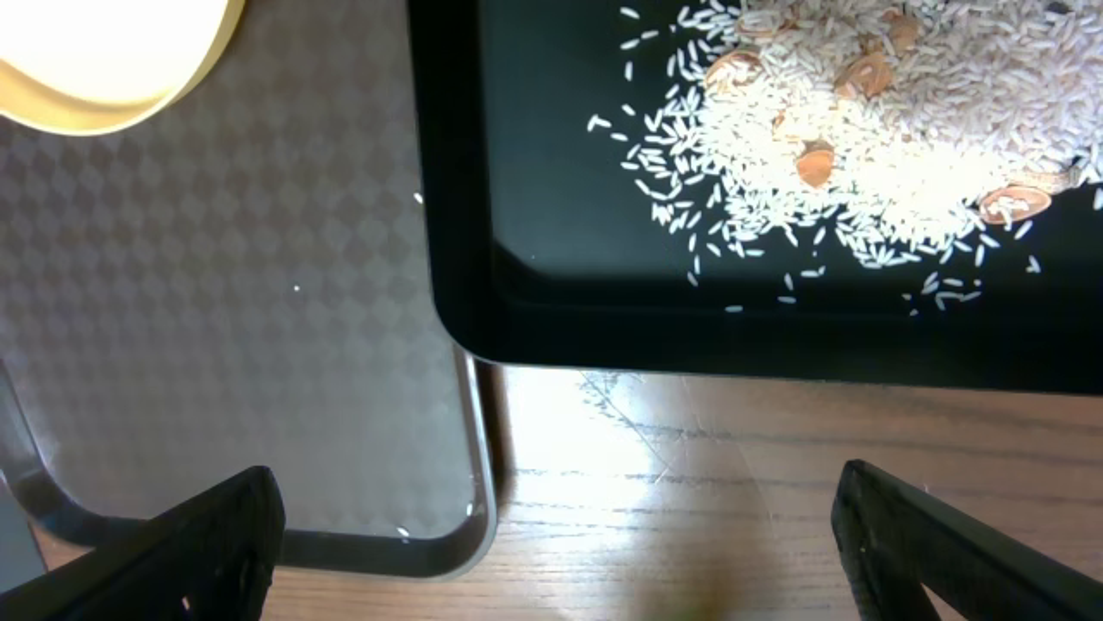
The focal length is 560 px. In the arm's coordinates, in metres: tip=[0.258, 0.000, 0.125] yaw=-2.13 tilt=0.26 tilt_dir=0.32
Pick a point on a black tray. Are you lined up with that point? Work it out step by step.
Black tray: pixel (560, 287)
Spot straight below the gripper: (617, 308)
Gap right in the image ≈ -0.023 m
Gap up in the image ≈ 0.007 m
Image right, in the arm's axes = (cos(yaw), sin(yaw)) = (cos(-2.13), sin(-2.13)) = (-0.531, -0.848)
Image up, in the arm's axes = (-sin(yaw), cos(yaw)) = (0.848, -0.531)
Move = gap right * image right + gap up * image up = -0.023 * (-0.531, -0.848) + 0.007 * (0.848, -0.531) = (0.018, 0.016) m
New position = tip + move = (0.258, 0.000) + (0.018, 0.016) = (0.276, 0.016) m
Length of the move = sqrt(0.018^2 + 0.016^2) = 0.024 m
Lined up (within 0.02 m)? 0.024 >= 0.02, so no
